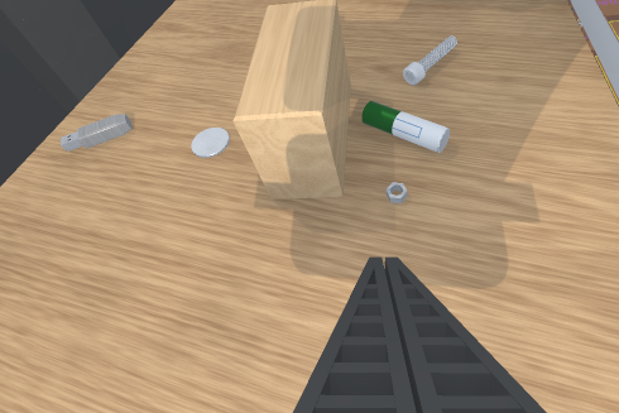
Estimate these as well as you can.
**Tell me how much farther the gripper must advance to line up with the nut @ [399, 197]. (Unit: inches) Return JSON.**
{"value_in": 3.4}

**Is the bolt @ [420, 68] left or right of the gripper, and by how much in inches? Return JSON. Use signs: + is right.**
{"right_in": 1.3}

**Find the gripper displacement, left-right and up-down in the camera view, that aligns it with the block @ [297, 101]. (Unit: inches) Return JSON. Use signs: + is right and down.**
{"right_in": -1.3, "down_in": -2.2}

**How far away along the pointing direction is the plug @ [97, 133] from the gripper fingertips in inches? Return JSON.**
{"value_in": 5.9}

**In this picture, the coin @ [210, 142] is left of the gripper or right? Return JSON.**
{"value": "left"}

